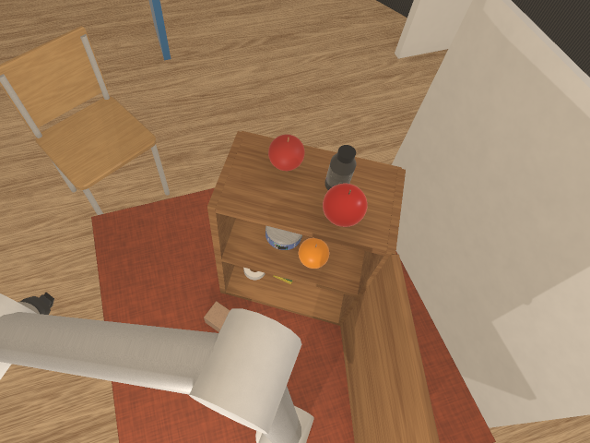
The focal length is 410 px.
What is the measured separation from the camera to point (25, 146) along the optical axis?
7.813 ft

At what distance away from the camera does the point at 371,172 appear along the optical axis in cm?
79.8

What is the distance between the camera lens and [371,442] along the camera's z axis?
2.710 feet

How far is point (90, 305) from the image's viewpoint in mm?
1946

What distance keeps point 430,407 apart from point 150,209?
3.013ft

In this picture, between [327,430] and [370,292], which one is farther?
[327,430]

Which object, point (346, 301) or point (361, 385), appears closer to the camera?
point (361, 385)

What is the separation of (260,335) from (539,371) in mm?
1024

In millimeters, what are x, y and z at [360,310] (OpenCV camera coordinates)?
(140, 191, 897)

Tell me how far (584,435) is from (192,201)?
1.981 m

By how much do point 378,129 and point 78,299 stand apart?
6.678ft

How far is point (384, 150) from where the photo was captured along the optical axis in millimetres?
2636

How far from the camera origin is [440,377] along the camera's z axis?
1.054 m

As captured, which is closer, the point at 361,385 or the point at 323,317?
the point at 361,385

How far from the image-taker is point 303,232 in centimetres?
72.2

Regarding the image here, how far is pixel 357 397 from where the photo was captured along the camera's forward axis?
93.0 cm

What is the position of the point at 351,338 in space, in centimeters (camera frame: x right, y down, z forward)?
(13.1, 27.2, 97.4)
